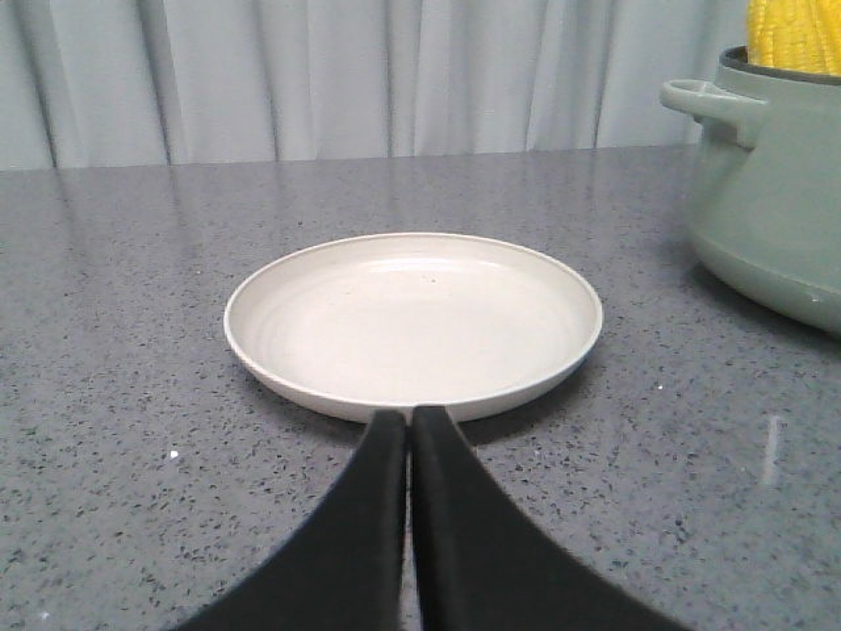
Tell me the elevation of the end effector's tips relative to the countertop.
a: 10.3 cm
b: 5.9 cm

a: 10.3 cm

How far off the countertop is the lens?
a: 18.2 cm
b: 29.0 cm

a: 18.2 cm

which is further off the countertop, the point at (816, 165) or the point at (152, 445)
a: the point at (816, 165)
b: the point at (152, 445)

a: the point at (816, 165)

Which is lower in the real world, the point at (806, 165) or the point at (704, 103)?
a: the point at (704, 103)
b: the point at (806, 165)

b: the point at (806, 165)

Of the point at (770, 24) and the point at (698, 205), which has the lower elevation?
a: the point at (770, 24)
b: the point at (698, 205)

b: the point at (698, 205)

